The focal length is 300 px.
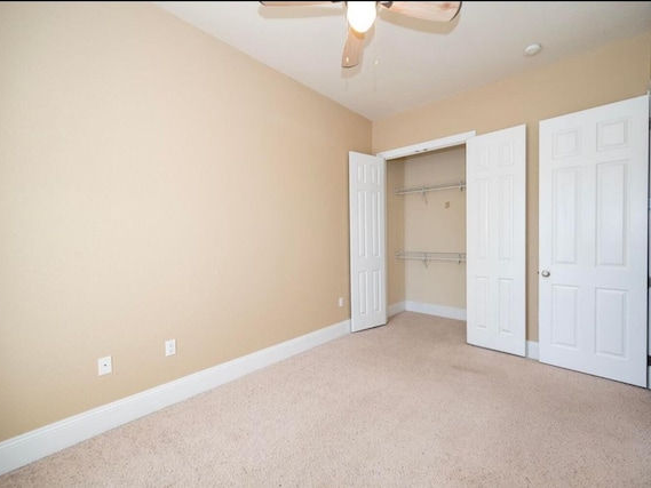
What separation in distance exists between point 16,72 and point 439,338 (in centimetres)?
354

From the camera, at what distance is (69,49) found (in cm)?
97

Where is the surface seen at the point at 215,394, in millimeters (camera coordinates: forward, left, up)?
(2193, 783, -1086)

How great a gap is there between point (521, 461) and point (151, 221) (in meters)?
2.35

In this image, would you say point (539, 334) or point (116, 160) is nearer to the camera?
point (116, 160)

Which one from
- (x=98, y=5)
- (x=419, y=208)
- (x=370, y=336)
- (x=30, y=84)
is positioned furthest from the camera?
(x=419, y=208)

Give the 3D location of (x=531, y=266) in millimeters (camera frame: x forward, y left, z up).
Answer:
(2606, -1865, -206)

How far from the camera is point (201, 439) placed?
1719 millimetres

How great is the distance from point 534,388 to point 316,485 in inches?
69.2

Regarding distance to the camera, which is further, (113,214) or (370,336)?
(370,336)

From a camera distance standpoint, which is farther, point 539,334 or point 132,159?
point 539,334

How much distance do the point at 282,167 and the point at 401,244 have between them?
93.5 inches

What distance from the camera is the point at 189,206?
2.00m

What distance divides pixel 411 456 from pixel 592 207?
223 cm

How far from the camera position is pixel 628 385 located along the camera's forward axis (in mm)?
2096

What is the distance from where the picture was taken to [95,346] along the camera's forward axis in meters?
1.71

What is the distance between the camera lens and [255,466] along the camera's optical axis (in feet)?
4.91

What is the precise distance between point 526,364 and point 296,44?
9.69 ft

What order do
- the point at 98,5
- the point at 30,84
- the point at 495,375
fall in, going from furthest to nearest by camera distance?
1. the point at 495,375
2. the point at 30,84
3. the point at 98,5

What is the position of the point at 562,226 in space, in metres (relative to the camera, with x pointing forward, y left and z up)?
(2.35, -1.94, 0.14)

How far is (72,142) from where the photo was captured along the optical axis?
1.40m

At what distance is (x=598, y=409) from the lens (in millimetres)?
1830

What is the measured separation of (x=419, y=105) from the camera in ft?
10.4
